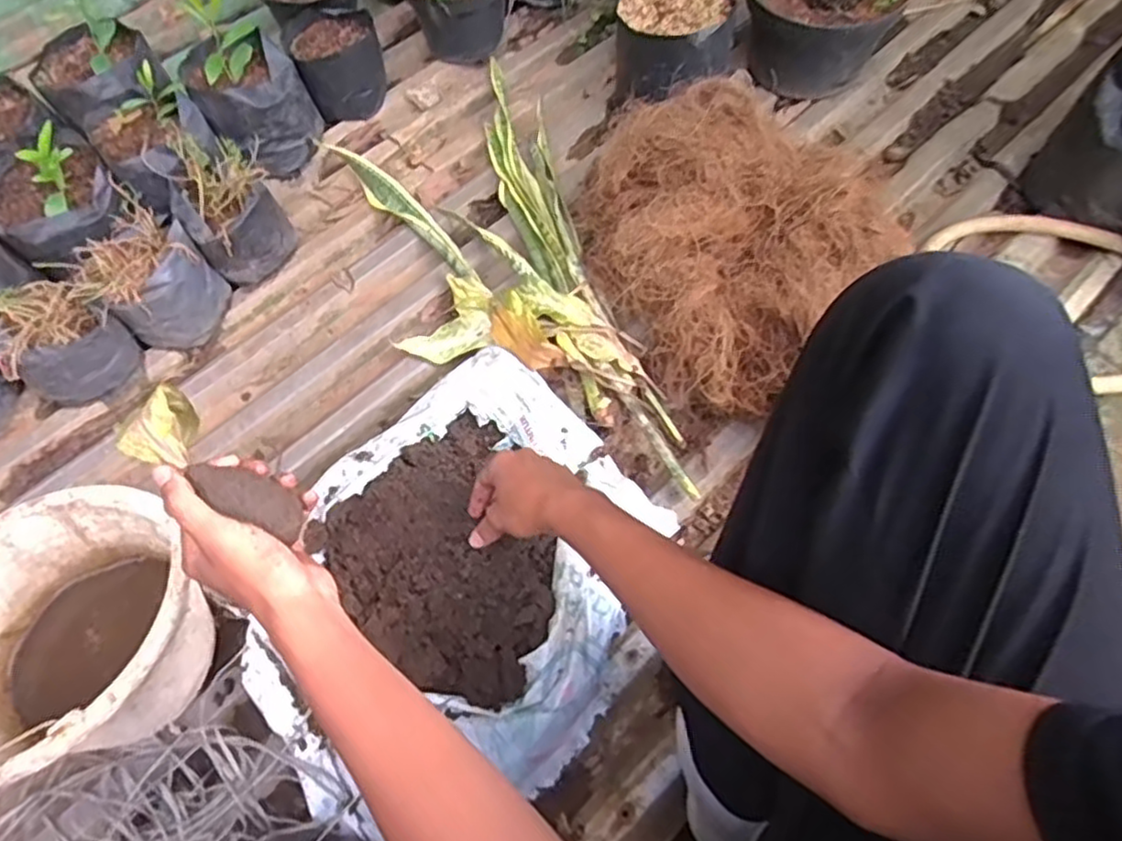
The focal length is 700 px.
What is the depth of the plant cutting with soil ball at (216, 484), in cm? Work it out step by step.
Edge pixels: (136, 409), (301, 539)
Actual size ~ 14.2 cm
Apparent size = sqrt((301 - 136)**2 + (539 - 409)**2) = 210 px
Distance from the camera = focal length * actual size / apparent size = 700 * 14.2 / 210 = 47.3 cm
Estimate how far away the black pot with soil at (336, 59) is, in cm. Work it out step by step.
Edge pixels: (336, 12), (336, 124)
Actual size ~ 16.8 cm
Apparent size = 124 - 12 = 112 px
Distance from the camera = focal length * actual size / apparent size = 700 * 16.8 / 112 = 105.0 cm
